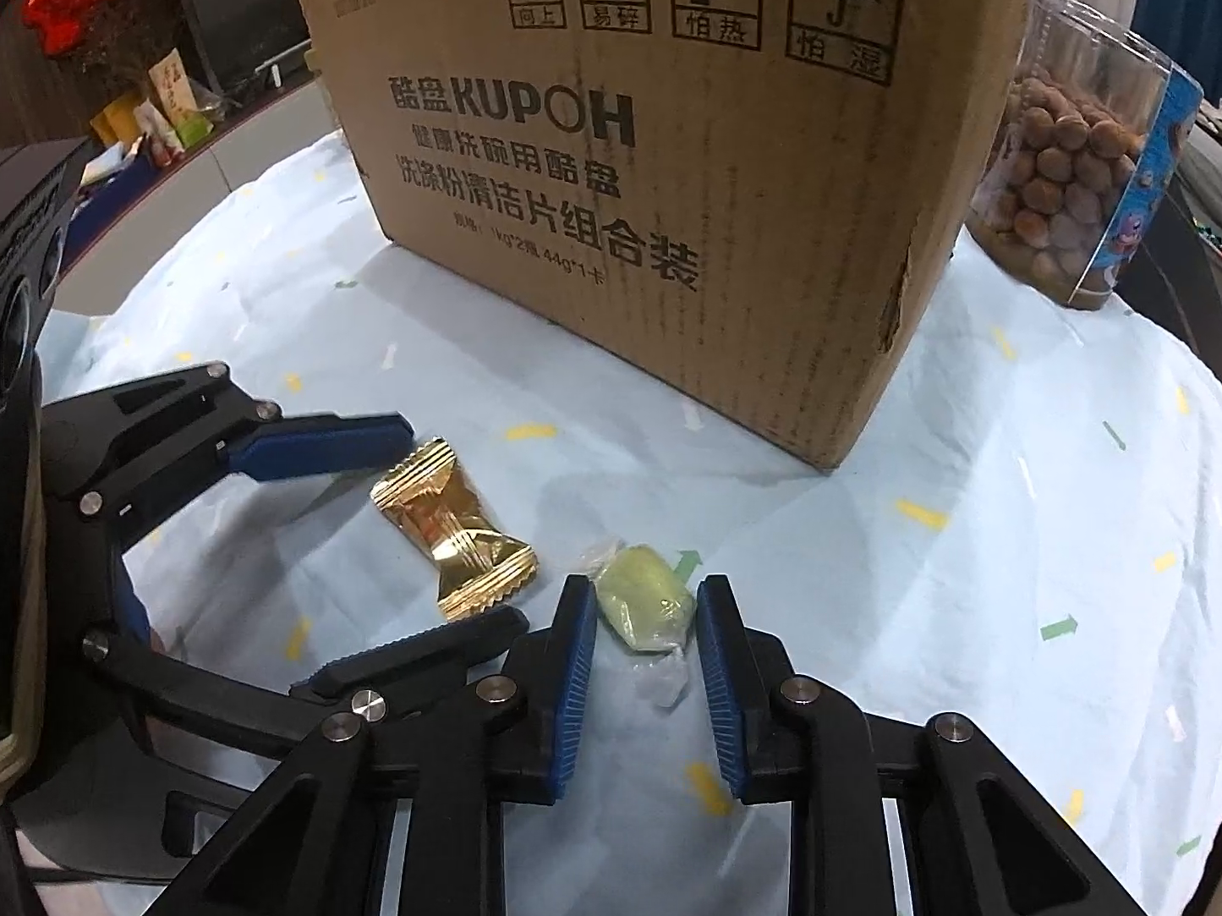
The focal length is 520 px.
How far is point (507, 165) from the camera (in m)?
0.126
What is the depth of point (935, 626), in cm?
11.9
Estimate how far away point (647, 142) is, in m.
0.094
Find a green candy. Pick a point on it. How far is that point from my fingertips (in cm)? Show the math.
Where the fingertips would meet: pixel (650, 595), depth: about 12.9 cm
Green candy: pixel (644, 601), depth: about 11.9 cm
Ahead = object depth - fingertip depth = 11.9 - 12.9 = -1.0 cm
Right of the fingertips: about -0.1 cm
Down from the fingertips: about -0.1 cm
Distance = sqrt(ahead^2 + right^2 + down^2) = sqrt((-1.0)^2 + (-0.1)^2 + (-0.1)^2) = 1.0 cm
